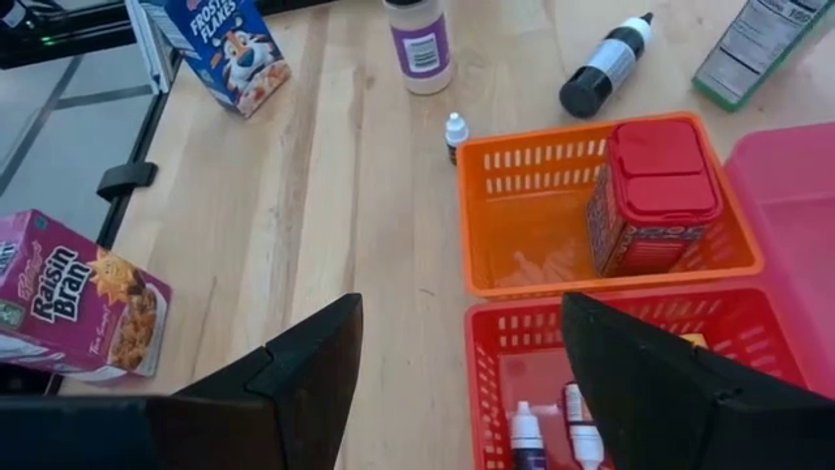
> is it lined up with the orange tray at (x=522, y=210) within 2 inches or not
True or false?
False
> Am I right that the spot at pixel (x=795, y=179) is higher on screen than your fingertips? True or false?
True
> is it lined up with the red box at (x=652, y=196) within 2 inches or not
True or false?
False
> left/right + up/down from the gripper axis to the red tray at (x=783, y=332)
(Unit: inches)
6.1 inches to the right, 2.1 inches down
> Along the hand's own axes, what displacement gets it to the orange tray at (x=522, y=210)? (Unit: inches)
2.5 inches to the right, 1.4 inches down, 8.1 inches forward
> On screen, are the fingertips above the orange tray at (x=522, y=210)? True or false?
False
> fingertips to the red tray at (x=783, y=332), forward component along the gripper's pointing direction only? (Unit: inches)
2.8 inches
